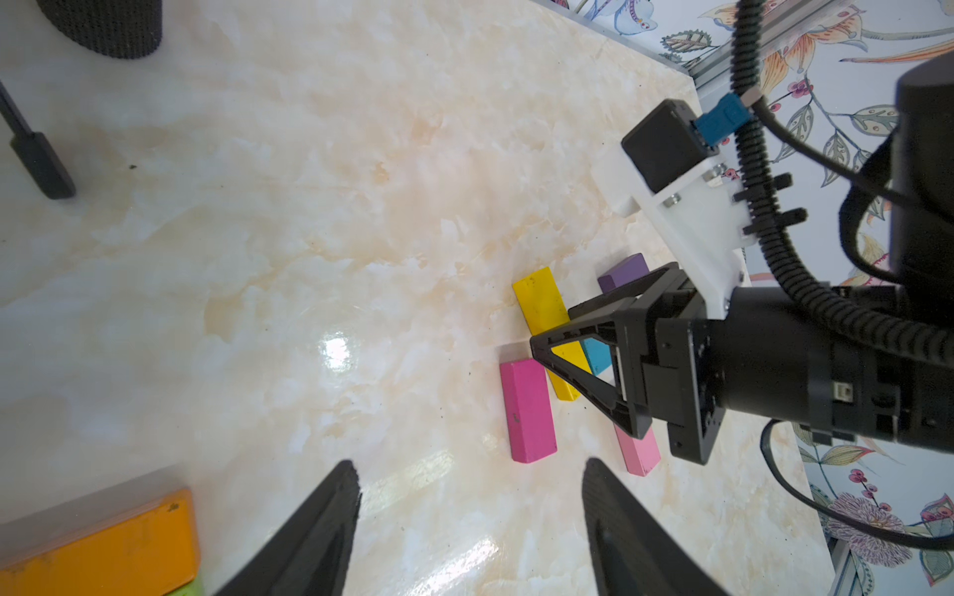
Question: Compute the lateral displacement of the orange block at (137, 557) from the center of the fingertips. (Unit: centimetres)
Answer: I'd say 11.9 cm left.

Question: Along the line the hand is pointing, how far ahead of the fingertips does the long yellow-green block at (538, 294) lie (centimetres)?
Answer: That'd be 15.5 cm.

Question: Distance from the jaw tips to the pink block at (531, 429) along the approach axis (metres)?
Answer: I'd say 0.095 m.

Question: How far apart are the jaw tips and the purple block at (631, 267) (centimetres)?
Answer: I'd put it at 27.4 cm.

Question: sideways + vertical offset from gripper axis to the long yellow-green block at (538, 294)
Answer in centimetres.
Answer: To center the long yellow-green block at (538, 294) on the tool axis, the gripper moves 4.8 cm right and 2.5 cm down.

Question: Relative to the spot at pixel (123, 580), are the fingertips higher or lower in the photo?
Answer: In the photo, the fingertips appear higher than the spot at pixel (123, 580).

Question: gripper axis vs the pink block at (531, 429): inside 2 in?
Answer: No

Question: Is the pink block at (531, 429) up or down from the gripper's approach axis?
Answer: For pointing at the pink block at (531, 429), the required vertical shift in the gripper's frame is down.

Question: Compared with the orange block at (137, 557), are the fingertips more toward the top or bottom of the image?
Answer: The fingertips are nearer the top of the image than the orange block at (137, 557).

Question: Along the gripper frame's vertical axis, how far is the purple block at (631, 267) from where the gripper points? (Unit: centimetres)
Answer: The up/down move of the end effector in its own frame that lines it up with the purple block at (631, 267) is 3.5 cm down.

